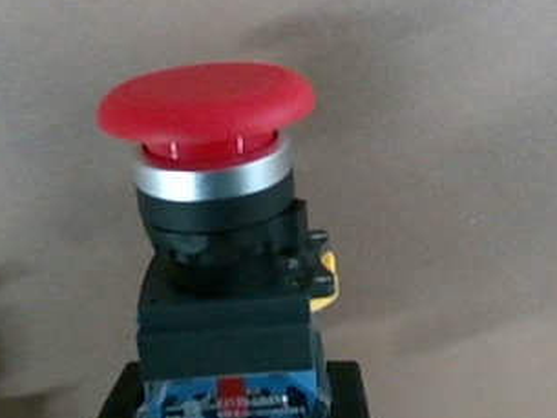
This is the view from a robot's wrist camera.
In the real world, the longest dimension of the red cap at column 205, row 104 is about 4.1 cm.
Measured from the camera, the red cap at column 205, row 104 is 12.8 cm away.
